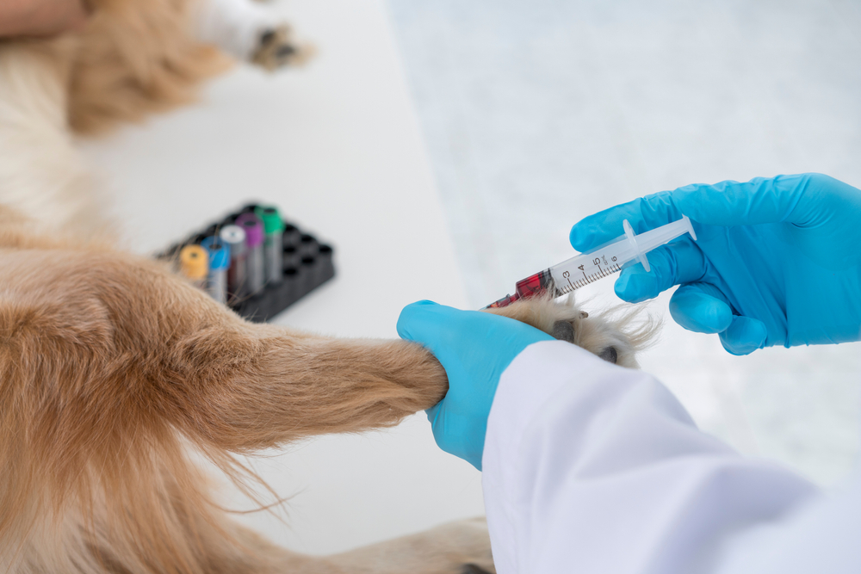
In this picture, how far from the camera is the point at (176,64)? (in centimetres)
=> Its depth is about 78 centimetres.
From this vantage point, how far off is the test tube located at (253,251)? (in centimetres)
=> Its depth is about 60 centimetres.
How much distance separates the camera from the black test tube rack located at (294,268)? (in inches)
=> Close to 24 inches.
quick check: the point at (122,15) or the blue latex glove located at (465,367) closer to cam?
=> The blue latex glove located at (465,367) is nearer.
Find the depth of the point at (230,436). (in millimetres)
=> Estimated at 413 millimetres.
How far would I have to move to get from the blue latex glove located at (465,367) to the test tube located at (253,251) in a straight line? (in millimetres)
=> Estimated: 246 millimetres.
